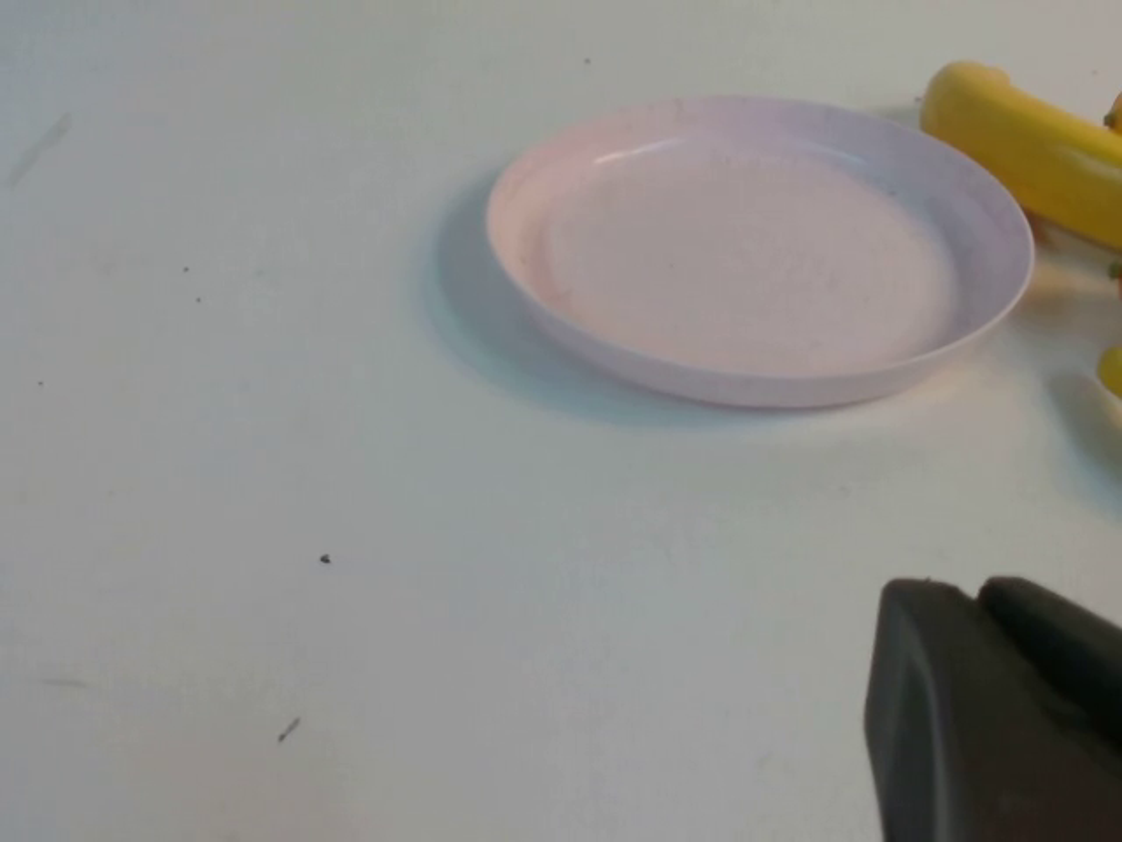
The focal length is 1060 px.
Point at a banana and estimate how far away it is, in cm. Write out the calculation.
Pixel: (1035, 148)
Edges: (1012, 193), (1056, 107)
Size in the image = √((1056 − 1012)² + (193 − 107)²) = 97 px
True size ≈ 3.5 cm
Distance from the camera = focal length × true size / size in the image = 1060 × 3.5 / 97 = 38.2 cm
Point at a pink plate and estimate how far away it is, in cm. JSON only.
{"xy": [754, 246], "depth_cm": 38.7}
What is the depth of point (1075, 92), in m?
0.505
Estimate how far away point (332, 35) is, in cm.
53.7
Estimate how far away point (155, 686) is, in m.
0.253
